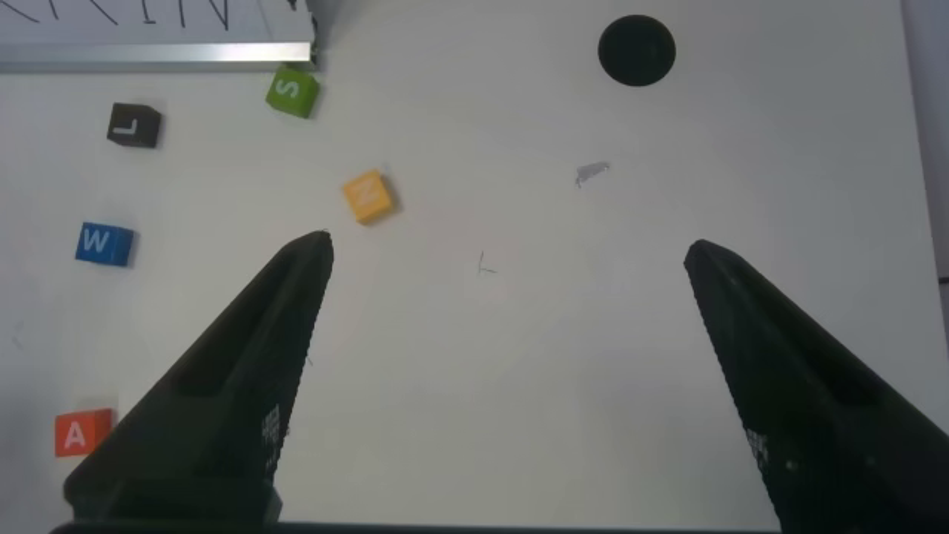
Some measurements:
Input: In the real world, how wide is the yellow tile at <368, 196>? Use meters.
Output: 0.034 m
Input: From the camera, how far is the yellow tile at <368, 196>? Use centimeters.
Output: 35.0 cm
